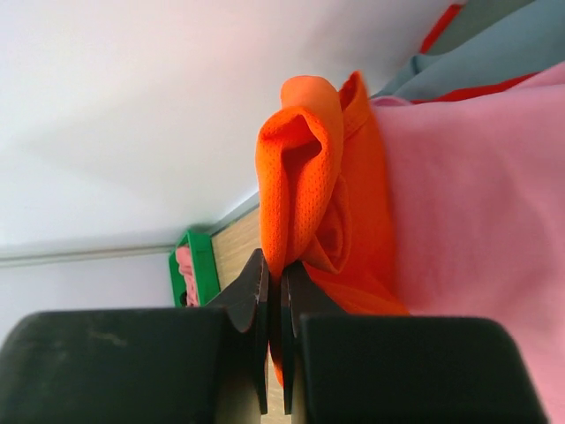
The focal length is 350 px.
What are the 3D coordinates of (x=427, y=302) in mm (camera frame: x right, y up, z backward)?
(92, -58, -219)

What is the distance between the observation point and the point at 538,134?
0.171 metres

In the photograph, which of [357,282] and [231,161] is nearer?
[357,282]

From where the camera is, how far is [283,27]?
0.276 metres

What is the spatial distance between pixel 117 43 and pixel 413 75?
257 millimetres

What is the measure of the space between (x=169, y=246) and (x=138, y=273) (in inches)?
4.63

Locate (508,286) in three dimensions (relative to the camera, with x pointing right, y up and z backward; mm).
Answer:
(127, -42, -194)

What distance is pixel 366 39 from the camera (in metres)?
0.308

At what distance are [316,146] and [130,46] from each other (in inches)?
8.79

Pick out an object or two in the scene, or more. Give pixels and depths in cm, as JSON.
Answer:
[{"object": "grey shirt", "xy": [503, 49], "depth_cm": 23.4}]

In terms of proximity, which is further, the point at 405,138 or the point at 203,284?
the point at 203,284

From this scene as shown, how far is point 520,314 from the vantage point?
0.191 meters

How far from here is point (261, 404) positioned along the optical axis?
77 mm

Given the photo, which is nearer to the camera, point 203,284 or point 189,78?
point 189,78

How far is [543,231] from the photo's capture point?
0.582 ft

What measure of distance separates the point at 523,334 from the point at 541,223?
0.064 m

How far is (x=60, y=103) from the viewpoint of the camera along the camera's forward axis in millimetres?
315

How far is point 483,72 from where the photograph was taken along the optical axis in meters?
0.246
